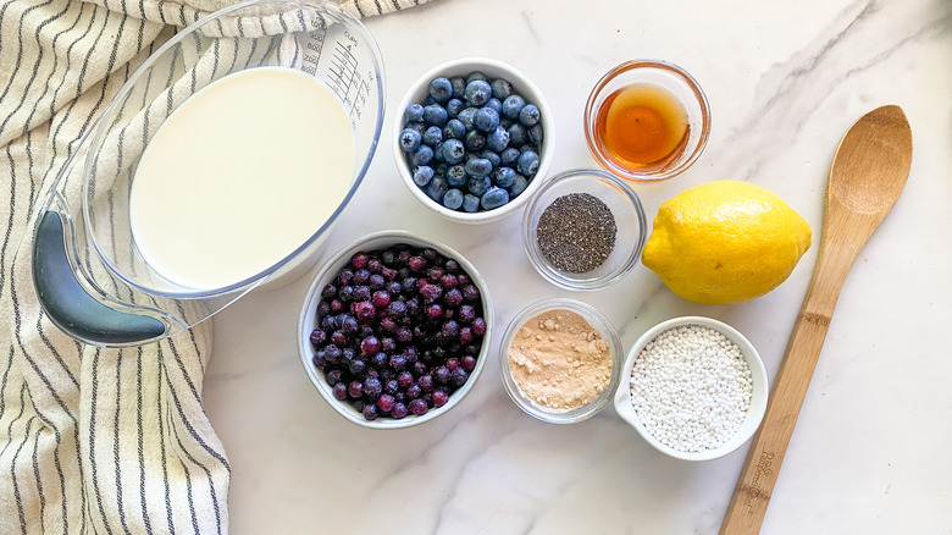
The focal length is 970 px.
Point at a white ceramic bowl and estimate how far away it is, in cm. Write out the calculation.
Position in the image: (313, 321)
Opposite edges: (337, 412), (435, 241)
Size in pixels = √((435 - 337)² + (412 - 241)²) = 197 px
True size ≈ 11.1 cm
Distance = focal length · true size / size in pixels = 970 · 11.1 / 197 = 54.7 cm
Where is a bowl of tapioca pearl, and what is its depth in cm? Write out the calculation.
Position in the image: (693, 389)
Opposite edges: (621, 375), (765, 401)
Size in pixels = √((765 - 621)² + (401 - 375)²) = 146 px
True size ≈ 8.5 cm
Distance = focal length · true size / size in pixels = 970 · 8.5 / 146 = 56.5 cm
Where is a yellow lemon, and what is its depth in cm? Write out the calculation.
Position in the image: (725, 242)
Opposite edges: (642, 252), (809, 233)
Size in pixels = √((809 - 642)² + (252 - 233)²) = 168 px
True size ≈ 9.3 cm
Distance = focal length · true size / size in pixels = 970 · 9.3 / 168 = 53.7 cm
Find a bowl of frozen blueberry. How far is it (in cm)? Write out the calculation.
Position in the image: (396, 329)
Opposite edges: (335, 409), (454, 251)
Size in pixels = √((454 - 335)² + (409 - 251)²) = 198 px
True size ≈ 11.2 cm
Distance = focal length · true size / size in pixels = 970 · 11.2 / 198 = 54.9 cm
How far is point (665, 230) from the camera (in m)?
0.55
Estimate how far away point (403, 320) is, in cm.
54.4
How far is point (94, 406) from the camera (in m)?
0.56
